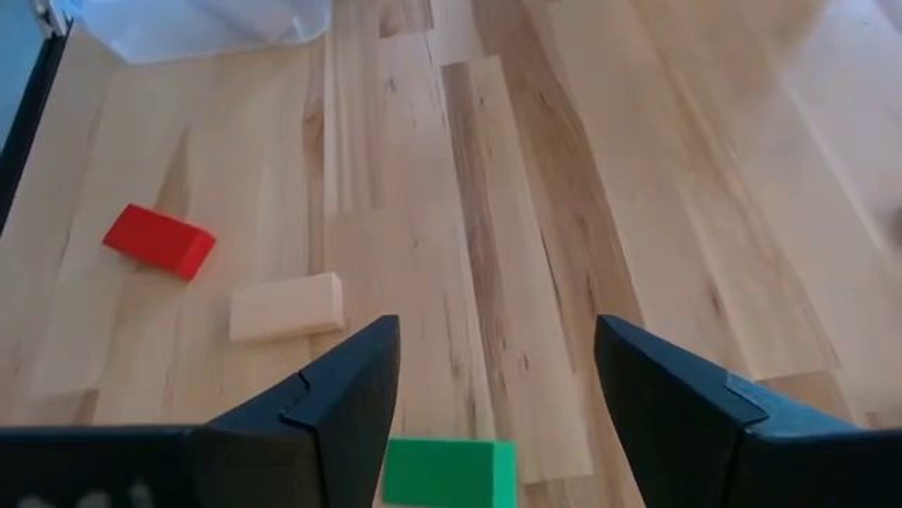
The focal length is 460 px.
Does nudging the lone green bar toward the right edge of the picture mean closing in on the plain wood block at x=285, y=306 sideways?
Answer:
no
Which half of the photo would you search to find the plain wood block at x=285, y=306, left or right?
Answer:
left
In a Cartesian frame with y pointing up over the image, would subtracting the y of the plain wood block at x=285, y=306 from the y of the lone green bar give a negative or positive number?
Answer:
negative
